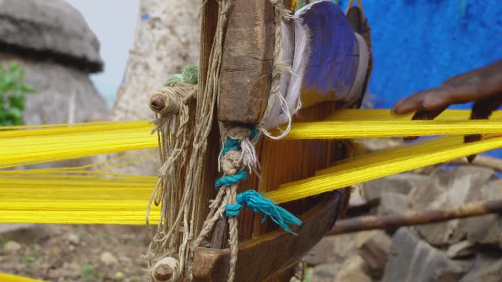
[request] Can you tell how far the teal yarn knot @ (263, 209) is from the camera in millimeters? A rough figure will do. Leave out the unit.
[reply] 654
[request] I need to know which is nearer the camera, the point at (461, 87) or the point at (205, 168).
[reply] point at (205, 168)
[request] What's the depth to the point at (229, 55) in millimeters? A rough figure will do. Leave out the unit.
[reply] 640
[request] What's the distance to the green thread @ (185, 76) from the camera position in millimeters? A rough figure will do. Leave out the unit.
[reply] 687
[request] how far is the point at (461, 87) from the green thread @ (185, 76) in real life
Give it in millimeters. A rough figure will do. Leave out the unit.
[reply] 271
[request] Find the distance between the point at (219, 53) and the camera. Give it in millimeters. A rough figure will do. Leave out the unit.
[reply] 641
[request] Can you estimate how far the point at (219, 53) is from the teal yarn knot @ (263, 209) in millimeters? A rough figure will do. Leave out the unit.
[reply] 128
